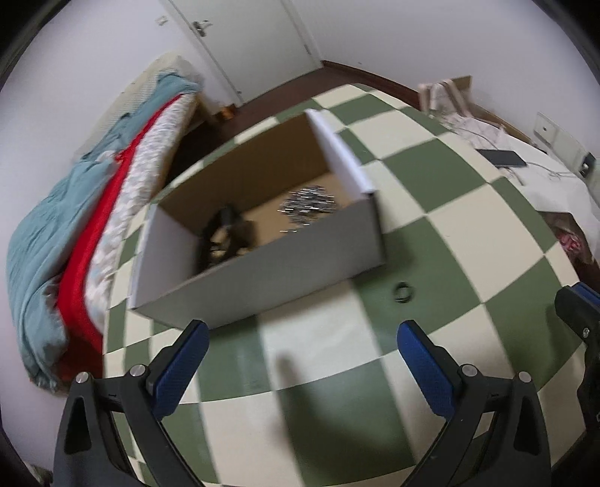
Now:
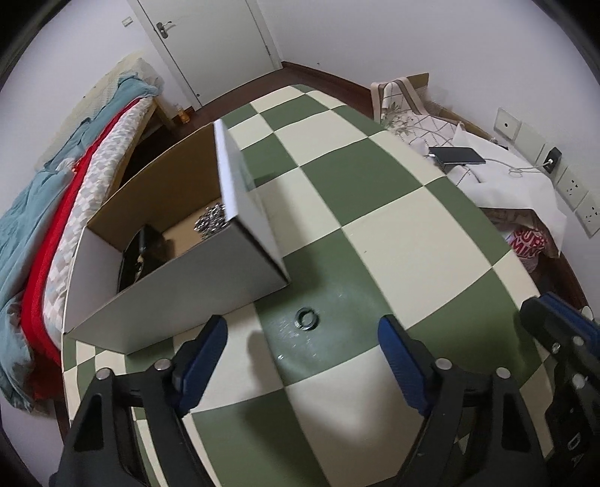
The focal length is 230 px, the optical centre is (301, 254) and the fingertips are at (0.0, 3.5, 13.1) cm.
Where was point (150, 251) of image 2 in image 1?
[235, 230]
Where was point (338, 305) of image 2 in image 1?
[429, 280]
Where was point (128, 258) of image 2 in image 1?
[205, 237]
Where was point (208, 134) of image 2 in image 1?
[301, 120]
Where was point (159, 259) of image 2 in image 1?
[244, 238]
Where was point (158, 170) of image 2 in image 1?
[247, 150]
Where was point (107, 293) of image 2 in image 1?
[181, 271]
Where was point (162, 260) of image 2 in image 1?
[247, 239]
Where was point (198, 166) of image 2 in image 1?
[287, 150]
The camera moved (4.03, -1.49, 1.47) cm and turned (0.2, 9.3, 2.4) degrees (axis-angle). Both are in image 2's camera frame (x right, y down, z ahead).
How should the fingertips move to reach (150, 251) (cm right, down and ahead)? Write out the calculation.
Same point in image 1: (235, 230)
Lens distortion: too large to triangulate
Depth by eye ≈ 16.3 cm
Right of the camera ≈ -12.7 cm
Down from the camera ≈ -0.2 cm
From the fingertips = (right, down, depth) - fingertips = (-12.7, -0.2, 16.3) - (0.0, 3.5, 13.1) = (-12.7, -3.7, 3.2) cm
Between the fingers? no
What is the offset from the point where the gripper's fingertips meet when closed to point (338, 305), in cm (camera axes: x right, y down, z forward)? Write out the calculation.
Same point in image 1: (429, 280)
Lens distortion: too large to triangulate
Depth by eye ≈ 13.2 cm
Right of the camera = (x - centre x) × depth / focal length = (338 - 301) × 13.2 / 230 = 2.1 cm
Down from the camera = (y - centre y) × depth / focal length = (305 - 254) × 13.2 / 230 = 2.9 cm
From the fingertips = (right, down, depth) - fingertips = (2.1, 2.9, 13.2) - (0.0, 3.5, 13.1) = (2.1, -0.6, 0.1) cm
Between the fingers? maybe
